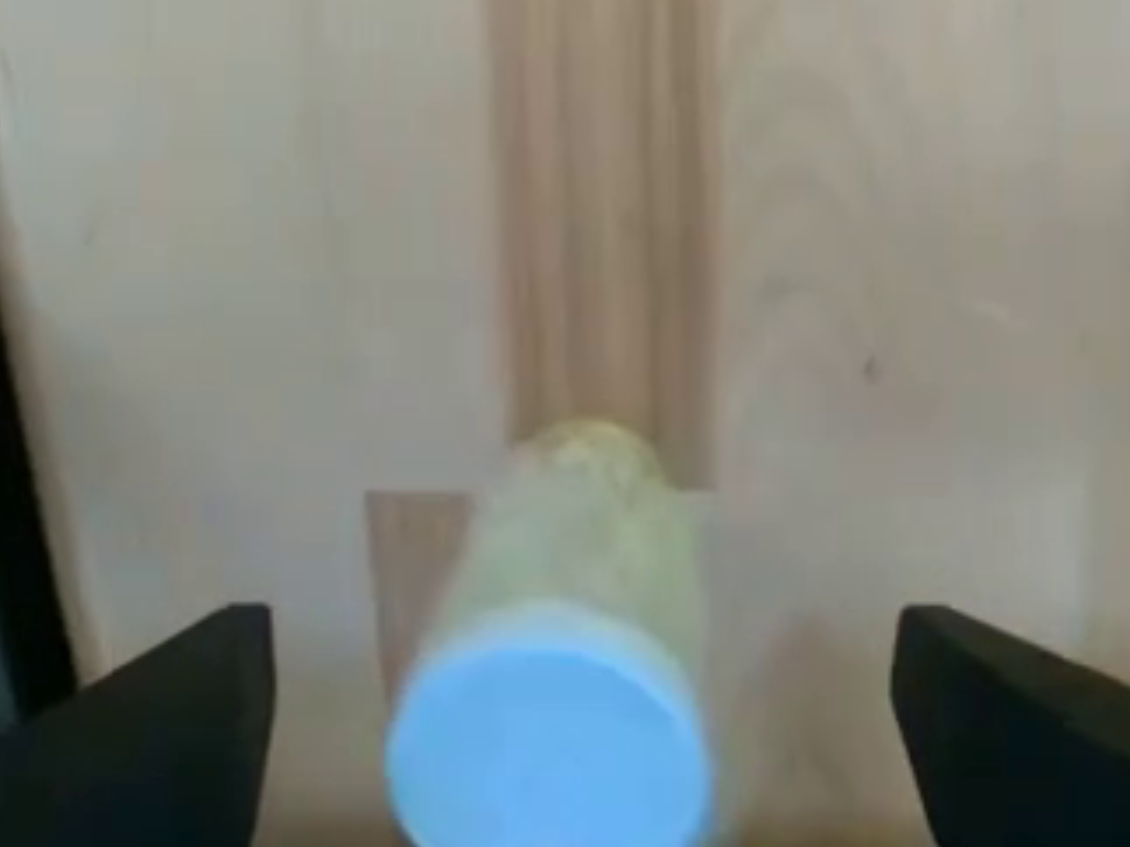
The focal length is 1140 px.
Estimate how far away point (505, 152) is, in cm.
13.5
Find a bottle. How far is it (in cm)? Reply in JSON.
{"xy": [558, 715], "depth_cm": 8.8}
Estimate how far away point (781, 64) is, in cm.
12.7
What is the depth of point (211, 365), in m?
0.152
